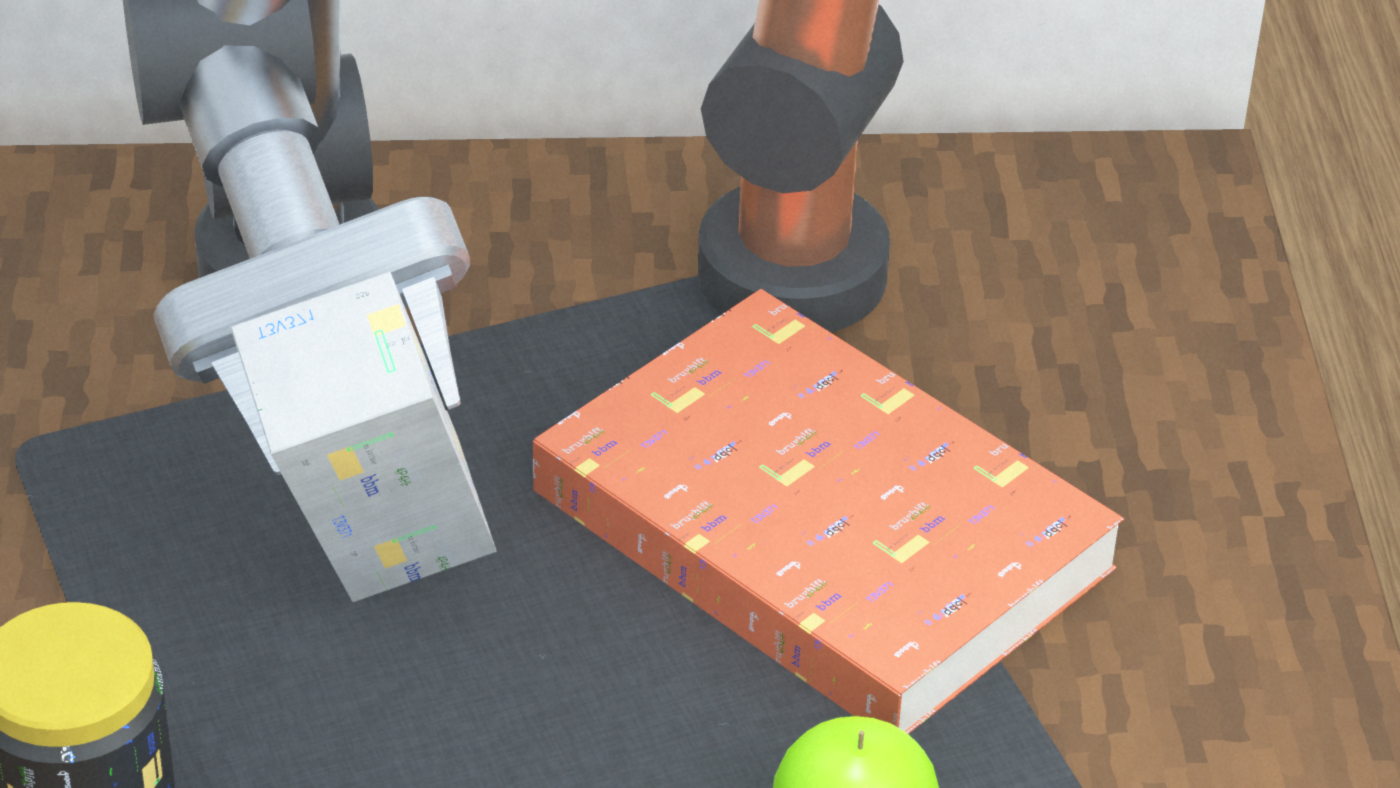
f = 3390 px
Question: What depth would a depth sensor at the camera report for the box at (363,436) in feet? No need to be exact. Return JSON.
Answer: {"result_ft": 5}

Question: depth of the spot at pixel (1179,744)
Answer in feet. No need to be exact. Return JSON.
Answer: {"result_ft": 5}

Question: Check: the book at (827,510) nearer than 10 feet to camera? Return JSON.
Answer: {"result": true}

